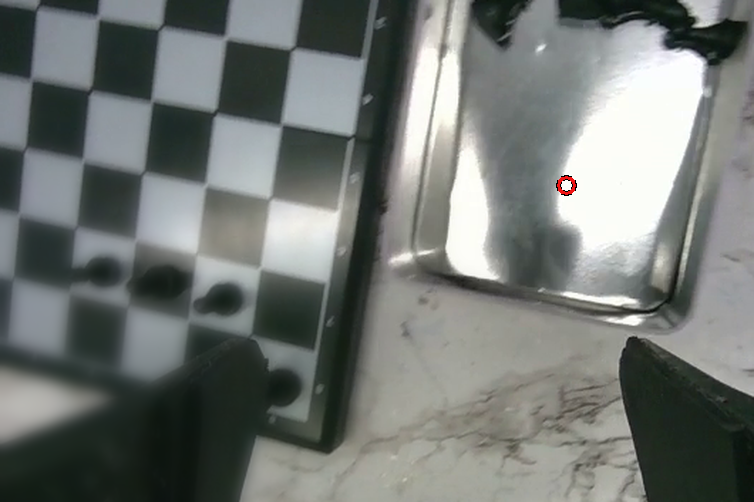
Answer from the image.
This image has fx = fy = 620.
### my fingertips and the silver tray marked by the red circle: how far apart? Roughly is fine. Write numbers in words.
Five inches.

